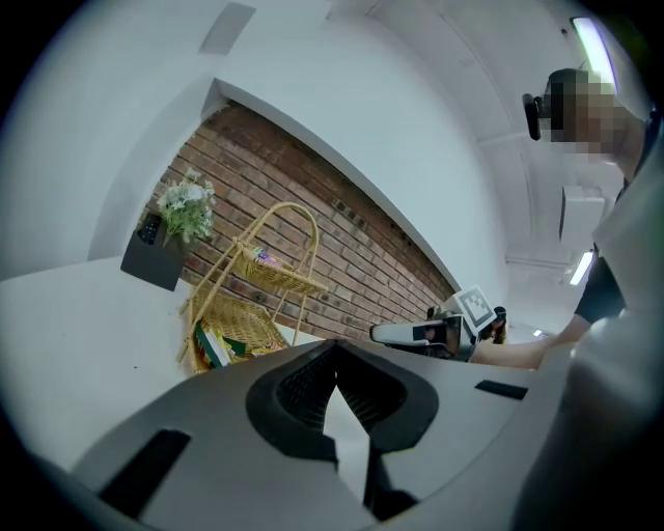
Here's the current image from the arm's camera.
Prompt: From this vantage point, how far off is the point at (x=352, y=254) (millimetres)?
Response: 768 millimetres

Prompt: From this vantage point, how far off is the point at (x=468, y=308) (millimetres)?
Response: 180 millimetres

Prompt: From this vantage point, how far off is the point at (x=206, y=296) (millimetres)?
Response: 325 millimetres

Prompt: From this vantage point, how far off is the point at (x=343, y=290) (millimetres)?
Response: 774 millimetres

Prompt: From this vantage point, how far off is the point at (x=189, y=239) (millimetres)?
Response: 328 millimetres

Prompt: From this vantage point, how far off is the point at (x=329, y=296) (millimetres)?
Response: 743 millimetres

